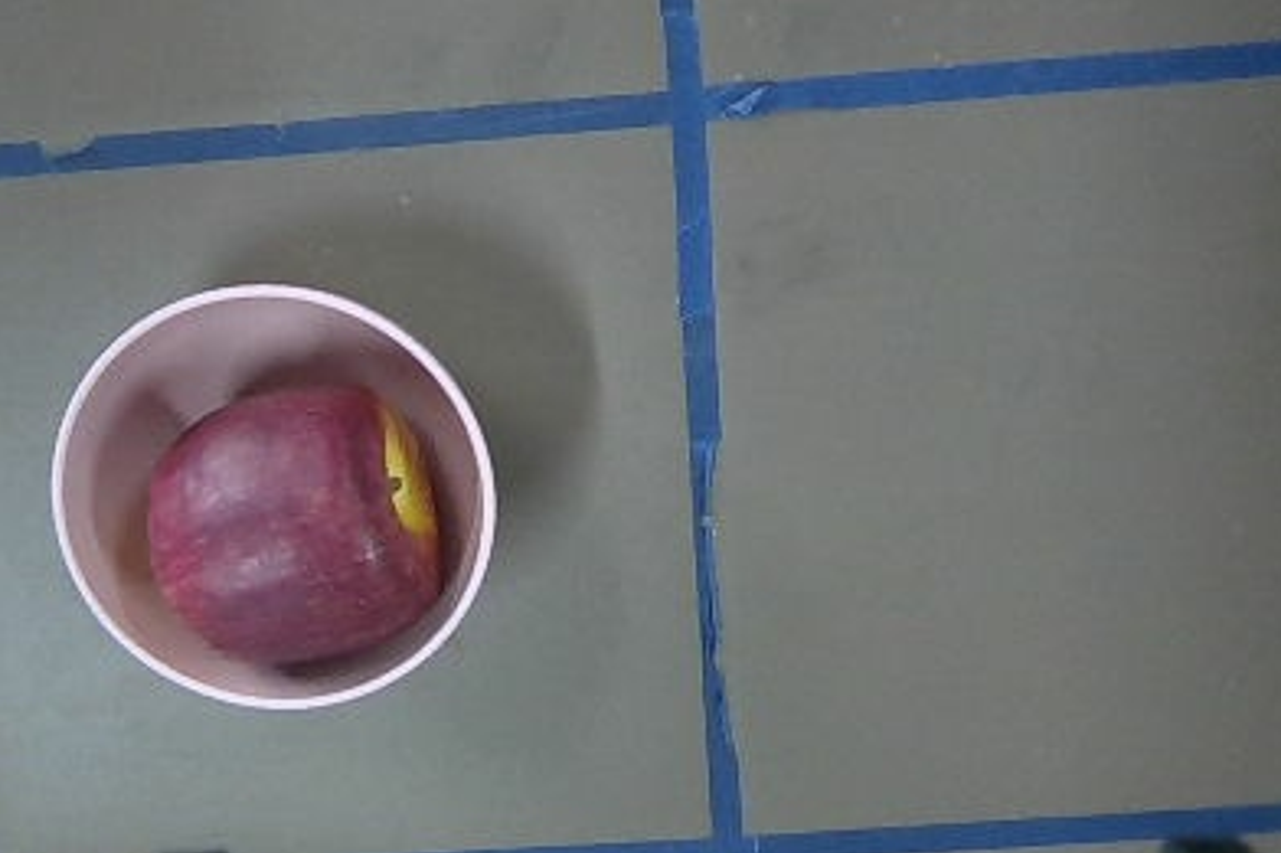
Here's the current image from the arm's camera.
measured depth of the bowl at 223,344 = 44.4 centimeters
the apple at 289,501 - width = 7.6 centimeters
the bowl at 223,344 physical width = 11.9 centimeters
